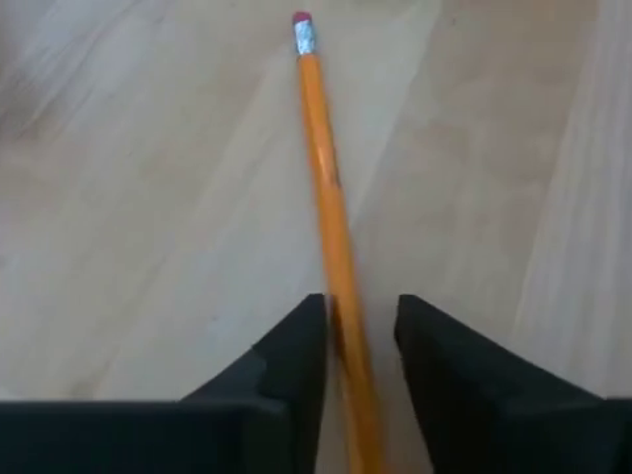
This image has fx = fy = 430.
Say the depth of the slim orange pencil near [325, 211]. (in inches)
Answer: Roughly 4.4 inches from the viewpoint.
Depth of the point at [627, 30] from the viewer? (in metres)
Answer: Somewhere near 0.121 metres.
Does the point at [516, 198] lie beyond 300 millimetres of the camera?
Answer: No.
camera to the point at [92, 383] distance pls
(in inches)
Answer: 4.1 inches, roughly.
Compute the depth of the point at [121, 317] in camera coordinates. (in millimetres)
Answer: Its depth is about 109 millimetres.
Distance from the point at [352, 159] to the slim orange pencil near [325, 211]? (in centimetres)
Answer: About 1.7 centimetres, straight-line.
